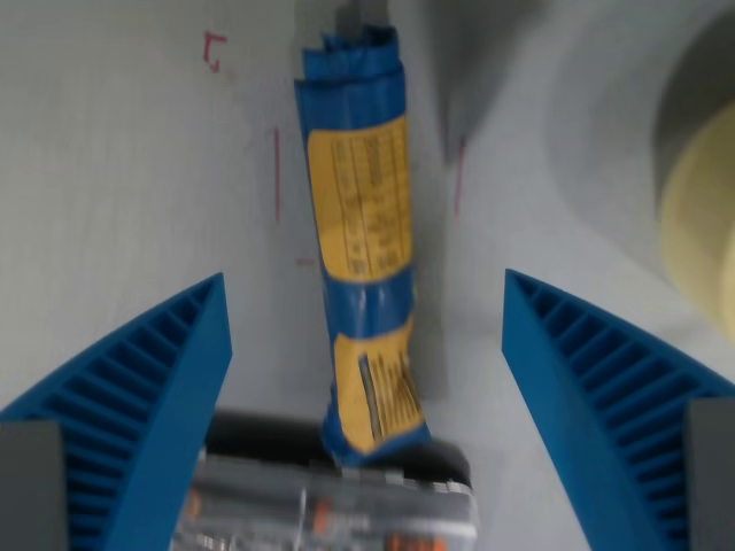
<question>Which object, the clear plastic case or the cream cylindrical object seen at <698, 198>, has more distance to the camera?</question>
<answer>The clear plastic case</answer>
